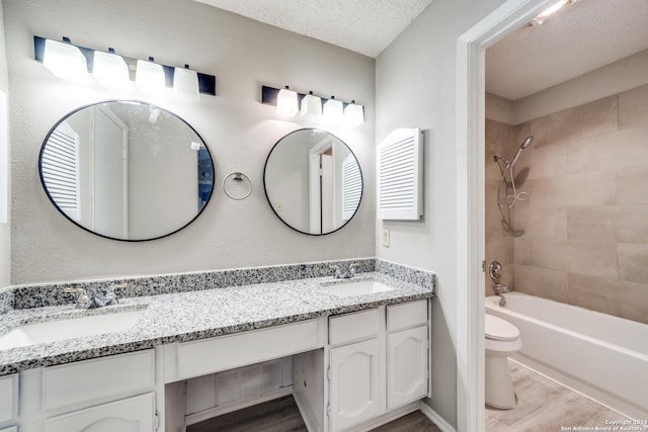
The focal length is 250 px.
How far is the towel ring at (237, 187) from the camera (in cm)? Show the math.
Opposite edges: (222, 186), (252, 186)
Real size ≈ 18.3 cm
Apparent size = 252 - 222 = 30 px
Distance = focal length × real size / apparent size = 250 × 18.3 / 30 = 152.5 cm
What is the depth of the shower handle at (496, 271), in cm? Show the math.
Opposite edges: (494, 260), (494, 281)
Real size ≈ 21.1 cm
Apparent size = 281 - 260 = 21 px
Distance = focal length × real size / apparent size = 250 × 21.1 / 21 = 251.2 cm
